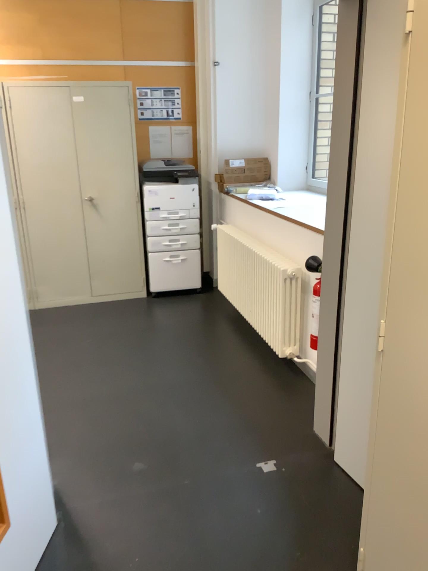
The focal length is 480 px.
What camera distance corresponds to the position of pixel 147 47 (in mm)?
4395

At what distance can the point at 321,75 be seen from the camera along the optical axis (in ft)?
14.0

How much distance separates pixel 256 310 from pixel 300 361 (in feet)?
1.96

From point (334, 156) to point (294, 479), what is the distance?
4.65 ft

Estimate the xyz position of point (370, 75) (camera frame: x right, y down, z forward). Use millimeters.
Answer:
(565, -732, 1720)

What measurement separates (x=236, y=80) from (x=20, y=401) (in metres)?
3.62

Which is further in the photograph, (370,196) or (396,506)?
(370,196)

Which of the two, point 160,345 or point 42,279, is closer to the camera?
point 160,345

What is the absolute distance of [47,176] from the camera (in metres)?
4.03

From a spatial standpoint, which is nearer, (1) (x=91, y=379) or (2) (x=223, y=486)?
(2) (x=223, y=486)

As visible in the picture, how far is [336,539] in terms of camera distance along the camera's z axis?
183cm

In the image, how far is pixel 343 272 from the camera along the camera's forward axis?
2041 millimetres

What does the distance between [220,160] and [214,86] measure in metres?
0.65

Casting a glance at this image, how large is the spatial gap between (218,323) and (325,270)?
1.79m

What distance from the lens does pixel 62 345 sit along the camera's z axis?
3.53 metres

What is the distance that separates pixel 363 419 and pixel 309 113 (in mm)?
3126

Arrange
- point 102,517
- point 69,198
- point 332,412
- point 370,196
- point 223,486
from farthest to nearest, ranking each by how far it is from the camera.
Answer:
point 69,198 > point 332,412 > point 223,486 > point 102,517 > point 370,196

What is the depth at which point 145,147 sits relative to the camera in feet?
15.1

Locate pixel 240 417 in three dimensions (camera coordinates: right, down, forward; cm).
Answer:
(15, 75, 261)

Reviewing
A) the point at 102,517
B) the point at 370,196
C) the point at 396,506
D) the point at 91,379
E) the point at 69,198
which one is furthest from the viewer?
the point at 69,198

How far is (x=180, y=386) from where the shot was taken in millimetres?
2955

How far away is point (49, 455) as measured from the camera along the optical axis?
2305mm

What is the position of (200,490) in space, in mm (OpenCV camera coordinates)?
(-54, 919, 2078)
